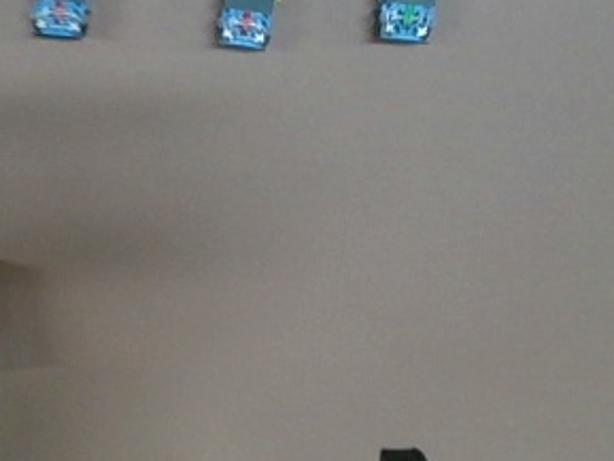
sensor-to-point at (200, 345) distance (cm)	63
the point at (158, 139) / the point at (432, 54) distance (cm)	20
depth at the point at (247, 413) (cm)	65
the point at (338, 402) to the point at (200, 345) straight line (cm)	12
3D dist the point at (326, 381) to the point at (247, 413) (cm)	7
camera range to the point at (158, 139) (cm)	58
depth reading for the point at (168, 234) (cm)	60
